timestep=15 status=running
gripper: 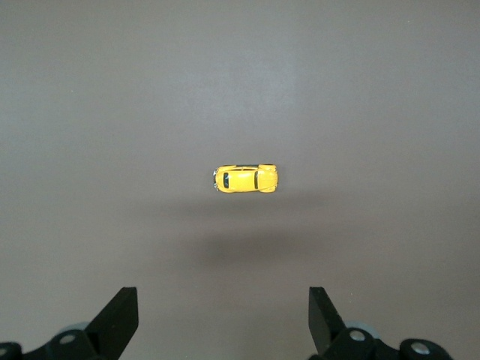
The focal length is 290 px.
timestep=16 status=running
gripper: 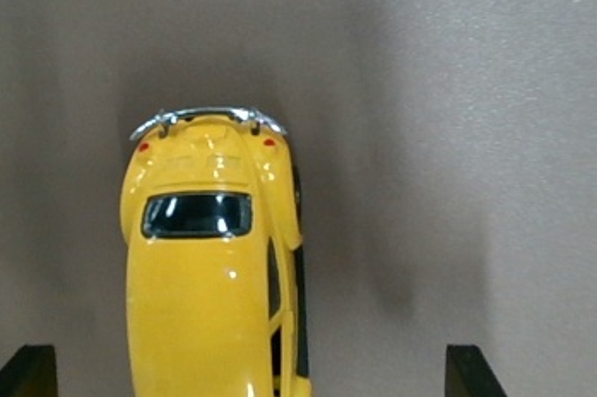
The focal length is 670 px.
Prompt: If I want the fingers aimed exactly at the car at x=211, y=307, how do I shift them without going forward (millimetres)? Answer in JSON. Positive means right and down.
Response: {"right_mm": -9, "down_mm": -16}

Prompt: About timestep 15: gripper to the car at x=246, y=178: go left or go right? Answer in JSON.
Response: {"result": "right"}

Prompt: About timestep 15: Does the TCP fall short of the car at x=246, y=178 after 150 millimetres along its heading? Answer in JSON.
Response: {"result": true}

